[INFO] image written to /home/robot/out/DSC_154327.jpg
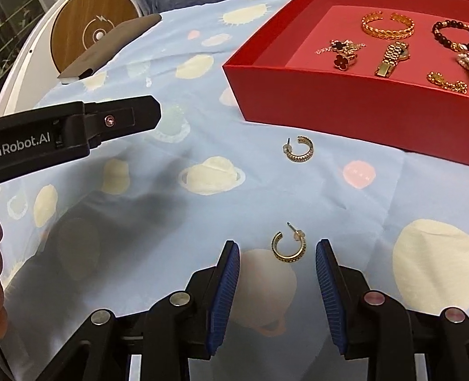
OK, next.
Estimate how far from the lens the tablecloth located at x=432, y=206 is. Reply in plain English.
11.6cm or so.

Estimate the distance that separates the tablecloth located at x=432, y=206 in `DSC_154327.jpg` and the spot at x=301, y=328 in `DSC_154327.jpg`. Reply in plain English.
Just about 9.2cm.

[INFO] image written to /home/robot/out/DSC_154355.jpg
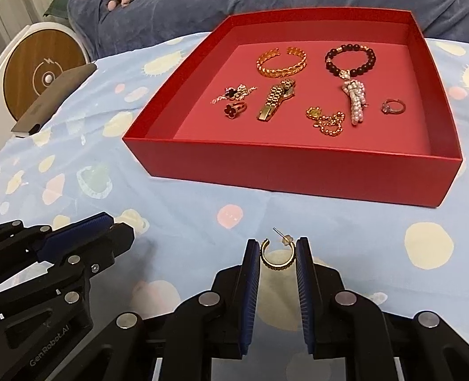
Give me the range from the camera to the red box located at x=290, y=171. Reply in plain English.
It's roughly 16.9cm from the lens.

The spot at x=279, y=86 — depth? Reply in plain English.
I'd estimate 24.9cm.

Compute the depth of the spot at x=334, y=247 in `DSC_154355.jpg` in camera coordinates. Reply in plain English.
The camera is 15.9cm from the spot at x=334, y=247 in `DSC_154355.jpg`.

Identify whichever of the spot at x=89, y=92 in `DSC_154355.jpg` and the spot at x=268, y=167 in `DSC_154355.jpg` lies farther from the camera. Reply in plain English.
The spot at x=89, y=92 in `DSC_154355.jpg` sits farther back.

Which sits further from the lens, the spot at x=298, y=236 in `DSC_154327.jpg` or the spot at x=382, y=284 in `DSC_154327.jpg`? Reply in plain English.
The spot at x=298, y=236 in `DSC_154327.jpg`, I'd say.

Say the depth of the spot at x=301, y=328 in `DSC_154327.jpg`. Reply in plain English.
It's roughly 11.0cm from the lens.

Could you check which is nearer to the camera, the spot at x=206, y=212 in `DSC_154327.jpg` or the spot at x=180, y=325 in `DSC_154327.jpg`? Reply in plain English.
Should be the spot at x=180, y=325 in `DSC_154327.jpg`.

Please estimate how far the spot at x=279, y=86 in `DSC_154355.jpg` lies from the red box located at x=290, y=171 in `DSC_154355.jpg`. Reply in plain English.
Roughly 12.0cm in a straight line.

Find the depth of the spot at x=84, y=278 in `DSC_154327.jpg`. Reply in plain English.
It's about 16.6cm away.

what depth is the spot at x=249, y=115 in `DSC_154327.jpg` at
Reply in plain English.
Maybe 19.1cm.

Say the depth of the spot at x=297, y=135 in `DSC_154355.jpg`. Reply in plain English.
22.1cm, roughly.

